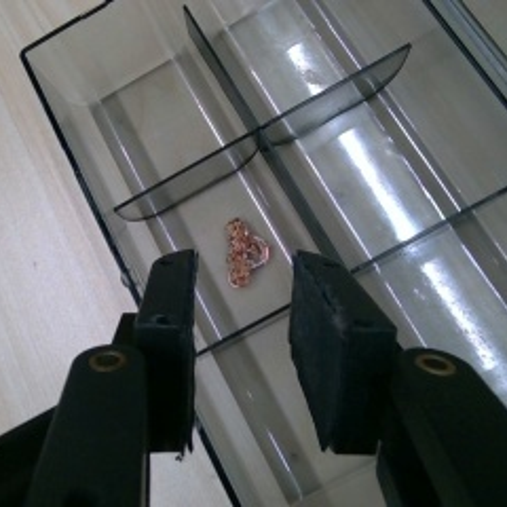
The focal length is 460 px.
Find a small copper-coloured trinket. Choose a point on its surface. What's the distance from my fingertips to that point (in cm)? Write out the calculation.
Where the fingertips would meet: pixel (233, 288), depth ~ 11.2 cm
Small copper-coloured trinket: pixel (243, 252), depth ~ 17.7 cm
Forward = object depth - fingertip depth = 17.7 - 11.2 = 6.5 cm
Right of the fingertips ~ 0.9 cm
Down from the fingertips ~ -0.9 cm
Distance = sqrt(forward**2 + right**2 + down**2) = sqrt(6.5**2 + 0.9**2 + (-0.9)**2) = 6.6 cm
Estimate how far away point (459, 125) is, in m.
0.17
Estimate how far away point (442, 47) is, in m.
0.18
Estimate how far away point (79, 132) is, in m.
0.20
